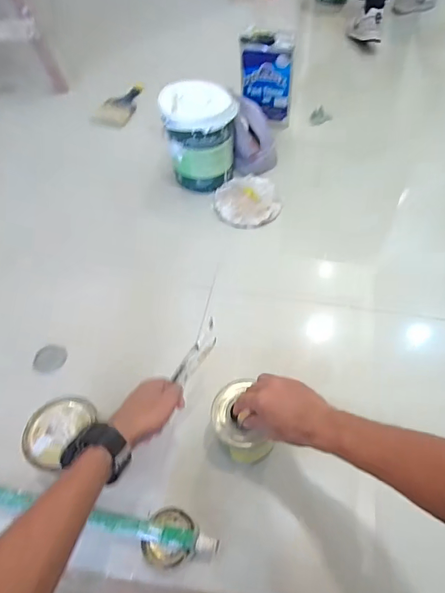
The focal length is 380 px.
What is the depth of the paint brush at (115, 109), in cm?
124.2
